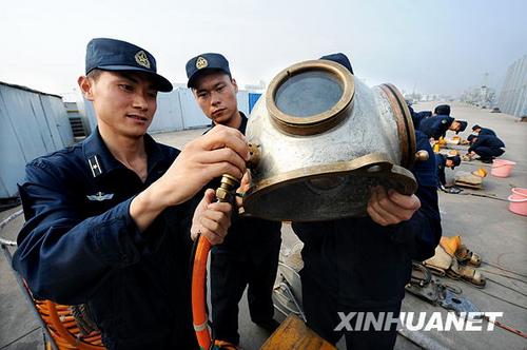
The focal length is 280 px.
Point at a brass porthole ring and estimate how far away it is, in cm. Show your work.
Pixel: (321, 116)
Edges: (271, 117), (352, 80)
Size in the image = sqrt((352 - 271)^2 + (117 - 80)^2) = 89 px
Physical size ≈ 15.1 cm
Distance from the camera = focal length * physical size / size in the image = 280 * 15.1 / 89 = 47.5 cm
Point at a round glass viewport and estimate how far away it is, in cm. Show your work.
Pixel: (308, 94)
Edges: (275, 102), (342, 86)
Size in the image = sqrt((342 - 275)^2 + (102 - 86)^2) = 69 px
Physical size ≈ 12.6 cm
Distance from the camera = focal length * physical size / size in the image = 280 * 12.6 / 69 = 51.1 cm
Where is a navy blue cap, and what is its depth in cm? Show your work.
Pixel: (122, 59)
Edges: (88, 46), (171, 84)
Size in the image = sqrt((171 - 88)^2 + (84 - 46)^2) = 91 px
Physical size ≈ 23.7 cm
Distance from the camera = focal length * physical size / size in the image = 280 * 23.7 / 91 = 72.9 cm
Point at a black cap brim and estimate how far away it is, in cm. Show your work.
Pixel: (157, 77)
Edges: (95, 67), (173, 86)
Size in the image = sqrt((173 - 95)^2 + (86 - 67)^2) = 80 px
Physical size ≈ 23.5 cm
Distance from the camera = focal length * physical size / size in the image = 280 * 23.5 / 80 = 82.2 cm
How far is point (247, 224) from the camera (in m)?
1.108
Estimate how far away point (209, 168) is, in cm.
46.9
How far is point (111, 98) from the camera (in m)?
0.711
